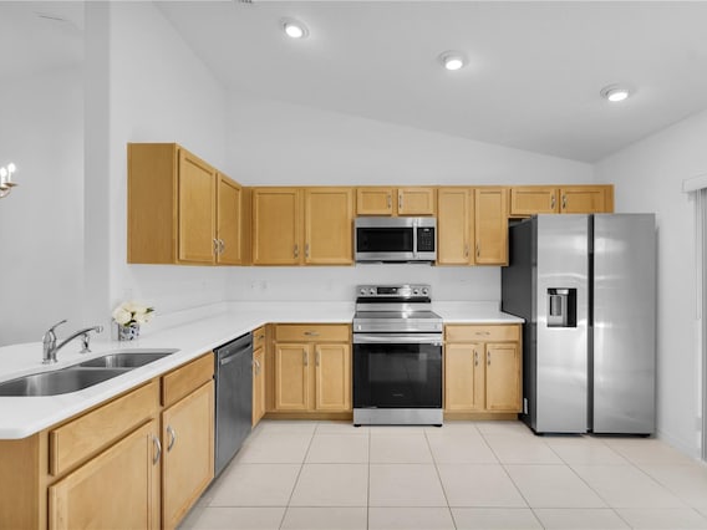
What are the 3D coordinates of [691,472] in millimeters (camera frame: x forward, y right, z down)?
(2591, 2281, 1397)

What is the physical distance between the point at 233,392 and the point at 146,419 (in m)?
0.96

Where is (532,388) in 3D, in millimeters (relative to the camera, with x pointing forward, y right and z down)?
(3293, 1506, 1042)

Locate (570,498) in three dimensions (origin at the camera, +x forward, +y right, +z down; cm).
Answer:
(233, 130, 140)

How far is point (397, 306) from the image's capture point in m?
4.06

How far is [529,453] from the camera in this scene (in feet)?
9.59

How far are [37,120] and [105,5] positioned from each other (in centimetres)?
142

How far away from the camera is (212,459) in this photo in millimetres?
2403

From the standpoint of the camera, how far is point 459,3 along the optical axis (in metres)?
2.19

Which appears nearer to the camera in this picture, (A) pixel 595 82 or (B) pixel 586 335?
(A) pixel 595 82

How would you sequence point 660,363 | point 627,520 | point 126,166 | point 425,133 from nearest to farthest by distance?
point 627,520
point 126,166
point 660,363
point 425,133

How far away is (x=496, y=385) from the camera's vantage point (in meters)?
3.48

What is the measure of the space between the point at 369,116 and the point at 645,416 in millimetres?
3651

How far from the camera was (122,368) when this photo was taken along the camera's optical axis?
1.83 meters

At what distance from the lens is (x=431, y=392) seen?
3449 mm

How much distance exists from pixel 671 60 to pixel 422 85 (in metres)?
1.63

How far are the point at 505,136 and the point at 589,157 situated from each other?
0.89 m

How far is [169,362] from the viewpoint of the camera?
1920 millimetres

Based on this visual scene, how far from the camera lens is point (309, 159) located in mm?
4236

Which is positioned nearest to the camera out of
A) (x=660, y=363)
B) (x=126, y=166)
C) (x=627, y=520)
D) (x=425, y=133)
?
(x=627, y=520)

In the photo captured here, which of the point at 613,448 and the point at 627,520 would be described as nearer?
the point at 627,520

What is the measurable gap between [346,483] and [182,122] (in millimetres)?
2983
